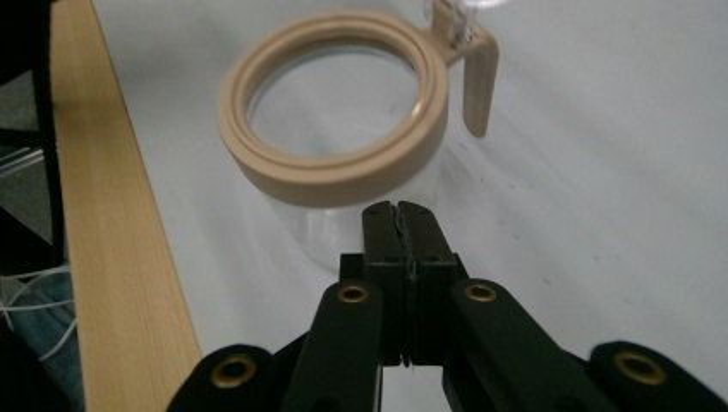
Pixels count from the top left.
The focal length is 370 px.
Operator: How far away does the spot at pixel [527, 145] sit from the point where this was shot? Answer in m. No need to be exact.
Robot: 0.21 metres.
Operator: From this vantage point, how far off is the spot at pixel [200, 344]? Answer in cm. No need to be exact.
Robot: It's roughly 18 centimetres from the lens.
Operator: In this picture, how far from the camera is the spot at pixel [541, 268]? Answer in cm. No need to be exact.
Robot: Maybe 18 centimetres.
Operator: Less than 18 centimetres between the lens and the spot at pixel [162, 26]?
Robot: no
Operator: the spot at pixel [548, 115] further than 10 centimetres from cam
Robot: yes
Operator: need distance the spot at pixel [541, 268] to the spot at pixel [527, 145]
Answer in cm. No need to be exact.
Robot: My estimate is 7 centimetres.
